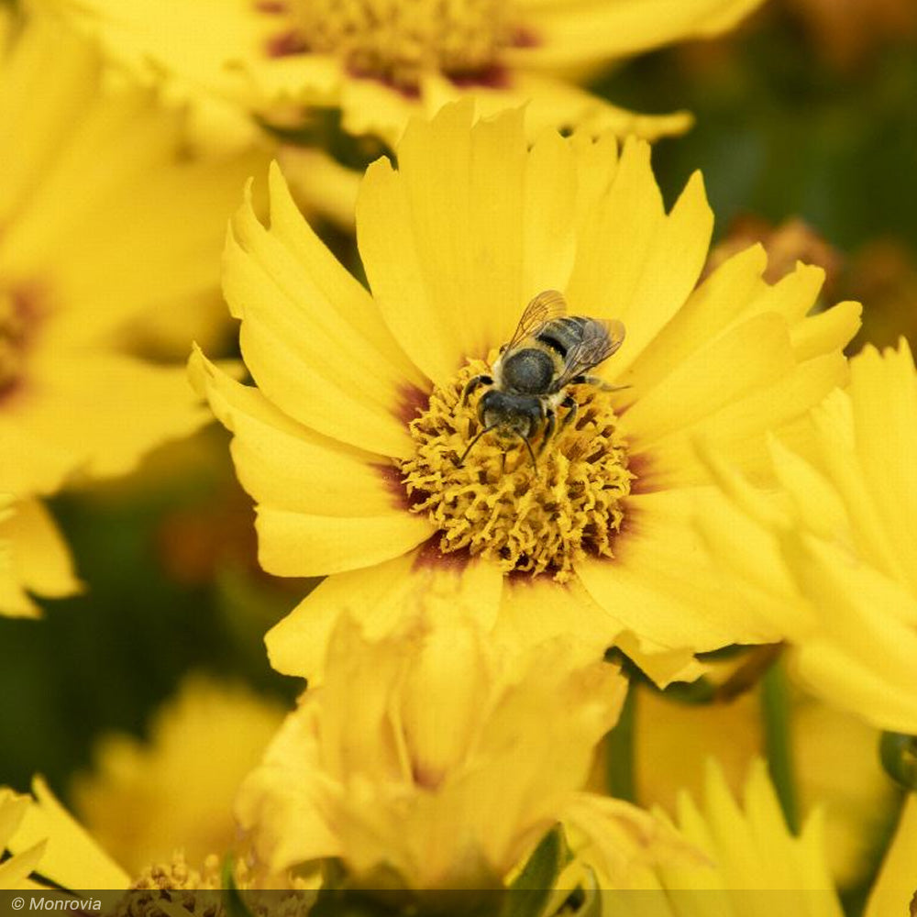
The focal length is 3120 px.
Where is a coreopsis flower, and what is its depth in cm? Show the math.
Position in the image: (444, 328)
Endpoints: (196, 383), (843, 379)
Apparent span = √((843 - 196)² + (383 - 379)²) = 647 px
True span ≈ 4.3 cm
Distance from the camera = focal length × true span / apparent span = 3120 × 4.3 / 647 = 20.7 cm
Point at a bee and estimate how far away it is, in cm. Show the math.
Position in the image: (541, 372)
Endpoints: (460, 466), (585, 317)
Apparent span = √((585 - 460)² + (466 - 317)²) = 194 px
True span ≈ 1.3 cm
Distance from the camera = focal length × true span / apparent span = 3120 × 1.3 / 194 = 20.9 cm
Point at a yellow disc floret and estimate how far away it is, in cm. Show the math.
Position in the image: (521, 489)
Endpoints: (403, 461), (622, 503)
Apparent span = √((622 - 403)² + (503 - 461)²) = 223 px
True span ≈ 1.5 cm
Distance from the camera = focal length × true span / apparent span = 3120 × 1.5 / 223 = 21.0 cm
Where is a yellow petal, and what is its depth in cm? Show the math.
Position in the image: (314, 330)
Endpoints: (242, 206), (391, 454)
Apparent span = √((391 - 242)² + (454 - 206)²) = 289 px
True span ≈ 1.9 cm
Distance from the camera = focal length × true span / apparent span = 3120 × 1.9 / 289 = 20.5 cm
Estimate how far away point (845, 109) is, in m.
0.291
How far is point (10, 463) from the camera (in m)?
0.233
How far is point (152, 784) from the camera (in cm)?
26.5
